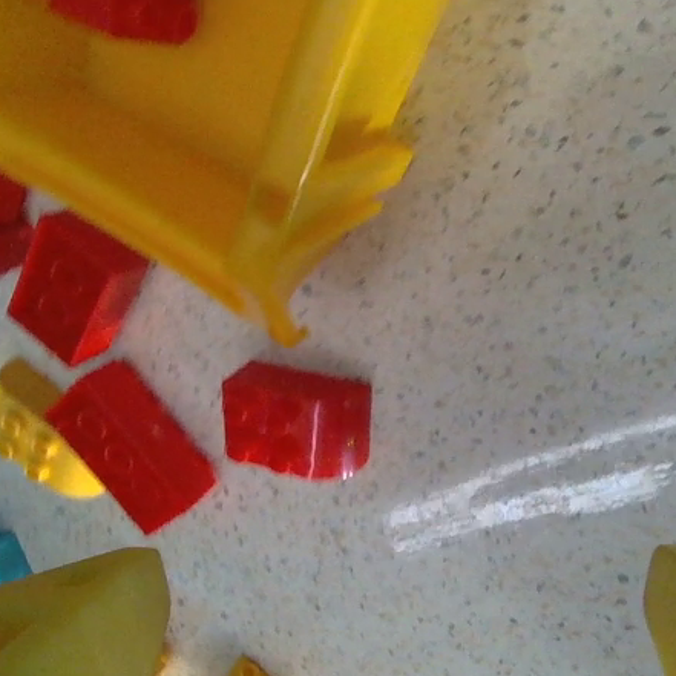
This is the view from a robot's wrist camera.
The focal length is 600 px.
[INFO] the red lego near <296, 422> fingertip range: 0.110 m
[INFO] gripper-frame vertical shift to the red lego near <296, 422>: down: 0.035 m
